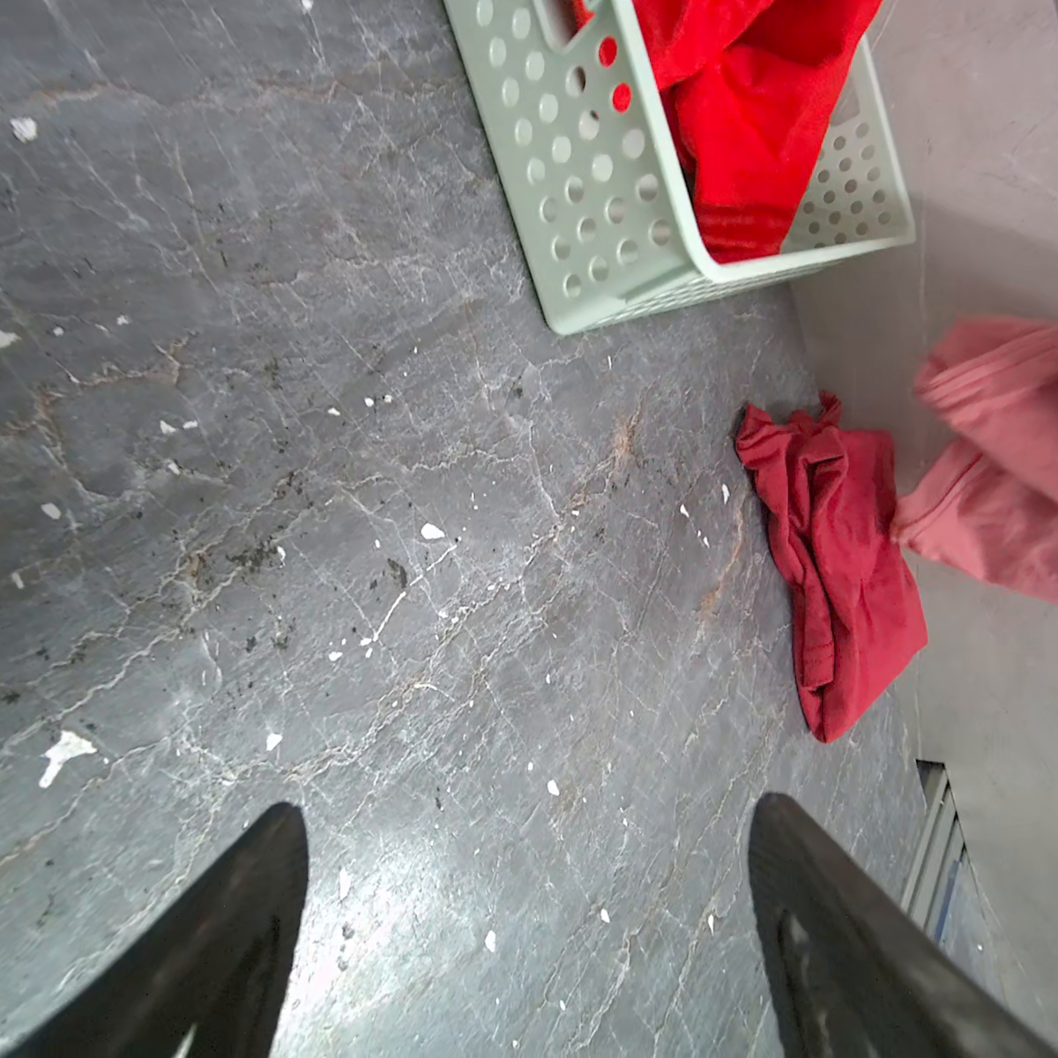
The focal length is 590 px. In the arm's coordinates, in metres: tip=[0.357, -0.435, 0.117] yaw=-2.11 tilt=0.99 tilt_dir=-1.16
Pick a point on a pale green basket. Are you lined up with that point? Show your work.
Pale green basket: at (588, 163)
Where the gripper would land, going straight down: (528, 846)
Error right in the image ≈ 0.067 m
Error up in the image ≈ 0.198 m
Image right, in the arm's axes = (cos(yaw), sin(yaw)) = (cos(-2.11), sin(-2.11)) = (-0.513, -0.858)
Image up, in the arm's axes = (-sin(yaw), cos(yaw)) = (0.858, -0.513)
Move = error right × image right + error up × image up = 0.067 × (-0.513, -0.858) + 0.198 × (0.858, -0.513) = (0.136, -0.159) m
Goal = tip + move = (0.357, -0.435) + (0.136, -0.159) = (0.493, -0.594) m
Distance to move = √(0.136² + (-0.159)²) = 0.209 m
Lined up (within 0.02 m)? 0.209 ≥ 0.02, so no
